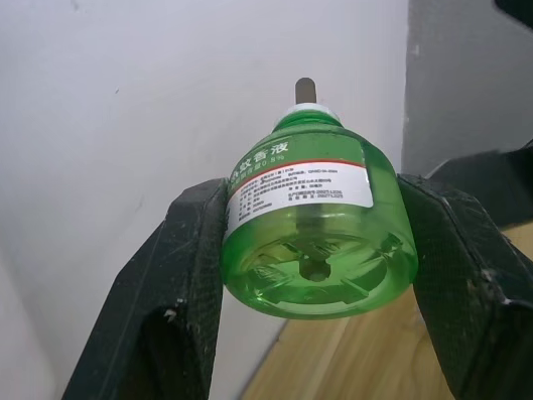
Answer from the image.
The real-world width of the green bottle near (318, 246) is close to 4.5 centimetres.
